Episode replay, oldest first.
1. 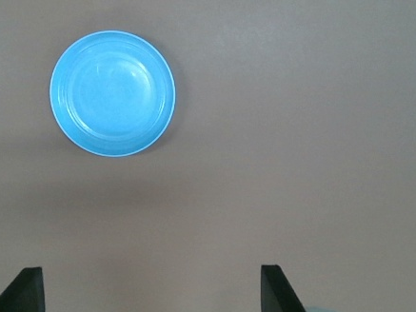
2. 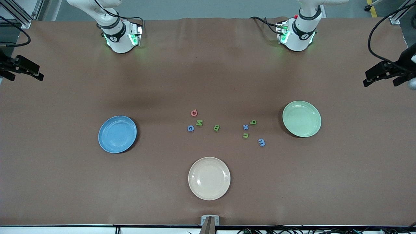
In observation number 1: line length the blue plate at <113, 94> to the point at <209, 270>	35 cm
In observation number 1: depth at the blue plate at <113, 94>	58 cm
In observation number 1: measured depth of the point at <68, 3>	55 cm
